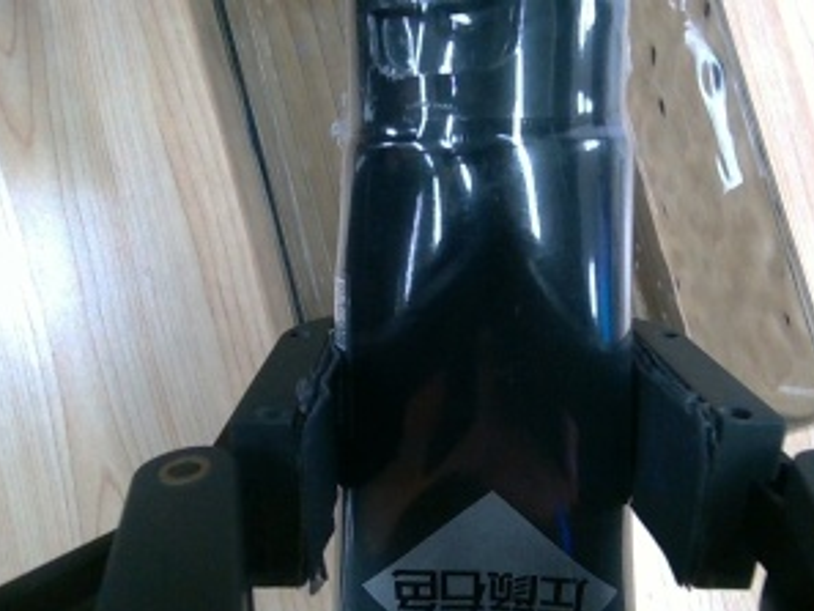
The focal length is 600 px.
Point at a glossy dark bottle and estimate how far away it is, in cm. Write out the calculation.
Pixel: (486, 469)
Endpoints: (338, 328), (626, 326)
Span in pixels = √((626 - 338)² + (328 - 326)²) = 288 px
True span ≈ 4.2 cm
Depth = focal length · true span / span in pixels = 600 · 4.2 / 288 = 8.8 cm
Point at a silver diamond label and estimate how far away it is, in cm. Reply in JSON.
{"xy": [486, 587], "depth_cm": 8.5}
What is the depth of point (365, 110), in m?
0.083
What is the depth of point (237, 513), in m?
0.061
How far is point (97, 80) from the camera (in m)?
0.247
